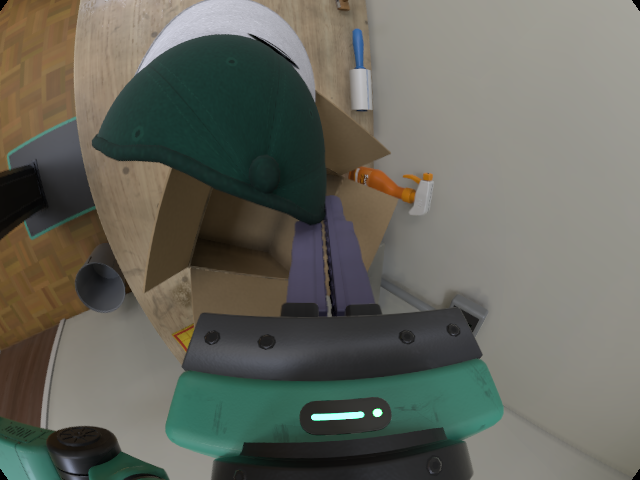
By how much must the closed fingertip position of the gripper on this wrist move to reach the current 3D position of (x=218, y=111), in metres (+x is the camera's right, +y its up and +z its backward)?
(-0.036, 0.020, 0.099)

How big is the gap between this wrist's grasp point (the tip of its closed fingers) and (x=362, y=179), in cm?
41.5

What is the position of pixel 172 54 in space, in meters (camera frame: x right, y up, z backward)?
(-0.062, 0.078, -0.064)

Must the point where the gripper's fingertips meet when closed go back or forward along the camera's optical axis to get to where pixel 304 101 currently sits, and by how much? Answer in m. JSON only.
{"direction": "back", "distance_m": 0.067}

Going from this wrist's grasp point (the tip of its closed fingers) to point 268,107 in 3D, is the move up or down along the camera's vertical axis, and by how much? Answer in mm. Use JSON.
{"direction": "up", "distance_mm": 27}

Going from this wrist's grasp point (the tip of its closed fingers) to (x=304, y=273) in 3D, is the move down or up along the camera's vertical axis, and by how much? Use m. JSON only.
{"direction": "down", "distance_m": 0.037}

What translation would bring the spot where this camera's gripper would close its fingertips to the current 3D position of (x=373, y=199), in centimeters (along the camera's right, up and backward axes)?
(8.9, 4.4, -22.1)

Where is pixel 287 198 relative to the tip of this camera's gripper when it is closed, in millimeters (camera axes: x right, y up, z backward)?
(-14, -7, 74)

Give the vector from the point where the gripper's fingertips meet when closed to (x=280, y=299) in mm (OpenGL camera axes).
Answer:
(-65, -120, -205)

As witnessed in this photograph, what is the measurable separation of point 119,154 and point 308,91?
0.10 meters

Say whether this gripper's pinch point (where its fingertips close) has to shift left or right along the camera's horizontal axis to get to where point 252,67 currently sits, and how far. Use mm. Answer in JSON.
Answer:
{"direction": "left", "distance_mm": 28}

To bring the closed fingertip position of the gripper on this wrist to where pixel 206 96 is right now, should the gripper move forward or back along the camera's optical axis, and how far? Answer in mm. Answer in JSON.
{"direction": "back", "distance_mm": 101}

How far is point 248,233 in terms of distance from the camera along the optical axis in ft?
1.56

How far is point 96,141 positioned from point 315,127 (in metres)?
0.10

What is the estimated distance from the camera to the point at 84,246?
2.621 feet

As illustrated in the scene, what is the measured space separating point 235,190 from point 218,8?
0.531ft

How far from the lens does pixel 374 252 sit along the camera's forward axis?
38.9 centimetres

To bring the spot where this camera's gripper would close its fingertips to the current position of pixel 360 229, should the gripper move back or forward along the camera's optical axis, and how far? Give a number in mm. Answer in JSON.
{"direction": "forward", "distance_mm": 229}

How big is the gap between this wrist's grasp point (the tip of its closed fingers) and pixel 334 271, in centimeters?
8.0

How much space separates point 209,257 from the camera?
35.0cm
